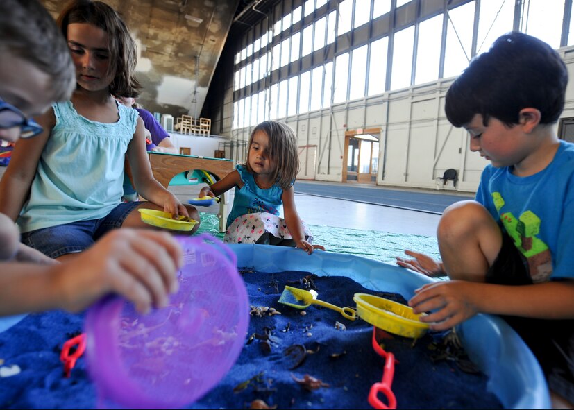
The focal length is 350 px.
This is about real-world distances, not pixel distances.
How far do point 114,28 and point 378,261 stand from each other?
1080 millimetres

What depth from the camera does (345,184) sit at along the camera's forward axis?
8.69 metres

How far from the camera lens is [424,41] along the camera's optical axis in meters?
6.95

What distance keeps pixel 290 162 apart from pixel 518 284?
1.05m

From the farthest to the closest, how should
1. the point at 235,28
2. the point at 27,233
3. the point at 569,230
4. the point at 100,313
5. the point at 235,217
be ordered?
the point at 235,28
the point at 235,217
the point at 27,233
the point at 569,230
the point at 100,313

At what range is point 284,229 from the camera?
1651mm

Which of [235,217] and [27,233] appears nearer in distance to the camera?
[27,233]

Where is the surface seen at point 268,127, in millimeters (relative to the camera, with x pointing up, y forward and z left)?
(346, 1553, 81)

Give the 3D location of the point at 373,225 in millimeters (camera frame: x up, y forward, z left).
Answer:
(-152, 2518, -627)

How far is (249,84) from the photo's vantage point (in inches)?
500

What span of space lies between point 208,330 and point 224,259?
263 millimetres

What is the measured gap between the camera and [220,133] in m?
14.7

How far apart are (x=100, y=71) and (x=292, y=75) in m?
10.1

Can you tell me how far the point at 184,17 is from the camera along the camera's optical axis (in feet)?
34.5

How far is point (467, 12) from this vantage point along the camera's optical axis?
6188 mm

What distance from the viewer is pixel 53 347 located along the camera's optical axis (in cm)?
66

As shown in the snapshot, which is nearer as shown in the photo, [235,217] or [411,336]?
[411,336]

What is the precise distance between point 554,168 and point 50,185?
1.30 meters

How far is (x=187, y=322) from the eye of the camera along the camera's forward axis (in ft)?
2.35

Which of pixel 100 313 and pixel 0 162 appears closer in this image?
pixel 100 313

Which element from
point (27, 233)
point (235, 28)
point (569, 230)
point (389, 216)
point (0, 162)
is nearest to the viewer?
point (569, 230)

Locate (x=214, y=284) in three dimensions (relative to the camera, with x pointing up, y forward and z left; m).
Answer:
(-0.17, 0.72, 0.15)

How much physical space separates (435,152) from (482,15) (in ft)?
8.08
